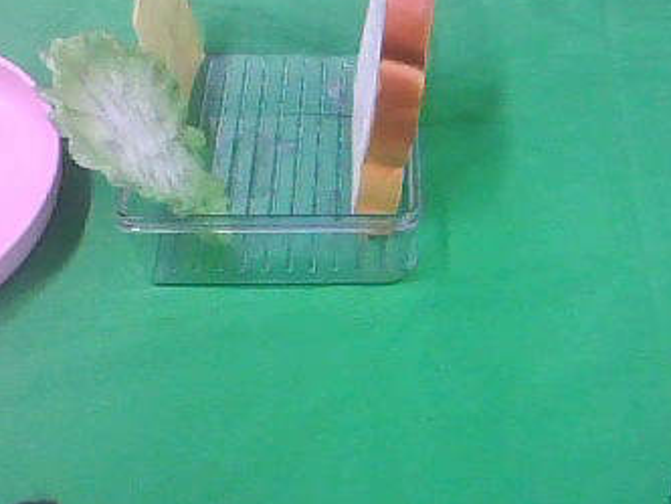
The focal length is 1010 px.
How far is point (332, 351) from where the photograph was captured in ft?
1.423

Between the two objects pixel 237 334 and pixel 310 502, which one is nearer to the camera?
pixel 310 502

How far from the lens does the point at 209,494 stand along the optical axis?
1.276ft

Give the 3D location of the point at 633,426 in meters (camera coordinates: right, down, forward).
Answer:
(0.120, 0.070, 0.402)

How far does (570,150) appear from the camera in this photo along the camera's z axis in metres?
0.514

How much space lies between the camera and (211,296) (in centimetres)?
45.8

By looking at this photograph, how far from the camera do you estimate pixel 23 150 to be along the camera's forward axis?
0.519 metres

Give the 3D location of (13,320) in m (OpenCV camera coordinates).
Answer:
(-0.143, 0.031, 0.452)

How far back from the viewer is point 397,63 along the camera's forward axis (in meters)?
0.408

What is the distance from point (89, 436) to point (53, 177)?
0.431ft

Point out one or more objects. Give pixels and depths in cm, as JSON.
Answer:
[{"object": "yellow cheese slice", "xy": [168, 11], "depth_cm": 52.2}, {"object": "lettuce leaf", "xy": [134, 120], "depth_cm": 45.6}]

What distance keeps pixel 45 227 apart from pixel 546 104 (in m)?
0.264

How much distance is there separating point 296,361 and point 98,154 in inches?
4.66

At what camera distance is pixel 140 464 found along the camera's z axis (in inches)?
15.75

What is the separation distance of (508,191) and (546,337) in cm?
9.1

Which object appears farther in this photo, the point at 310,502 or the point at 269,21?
the point at 269,21

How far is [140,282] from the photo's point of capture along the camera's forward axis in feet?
1.525

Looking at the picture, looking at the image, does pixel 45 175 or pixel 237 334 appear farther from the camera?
pixel 45 175
